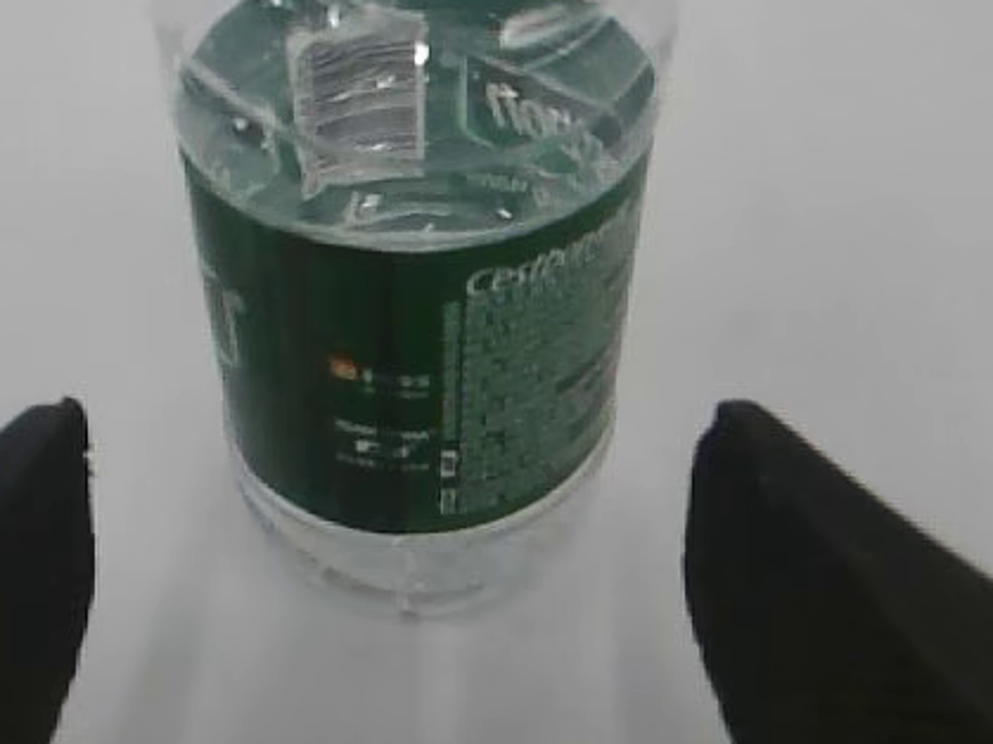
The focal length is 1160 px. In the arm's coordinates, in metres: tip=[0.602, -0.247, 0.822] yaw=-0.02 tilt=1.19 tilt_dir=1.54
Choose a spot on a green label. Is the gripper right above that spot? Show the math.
Green label: at (415, 392)
Where the gripper would land: (377, 695)
Error right in the picture ≈ 0.004 m
Error up in the picture ≈ 0.013 m
Picture right, in the arm's axes = (cos(yaw), sin(yaw)) = (cos(-0.02), sin(-0.02)) = (1.000, -0.020)
Picture up, in the arm's axes = (-sin(yaw), cos(yaw)) = (0.020, 1.000)
Move = error right * picture right + error up * picture up = 0.004 * (1.000, -0.020) + 0.013 * (0.020, 1.000) = (0.004, 0.013) m
Goal = tip + move = (0.602, -0.247) + (0.004, 0.013) = (0.606, -0.234) m
Distance to move = sqrt(0.004^2 + 0.013^2) = 0.014 m
Lined up (within 0.02 m)? 0.014 < 0.02, so yes
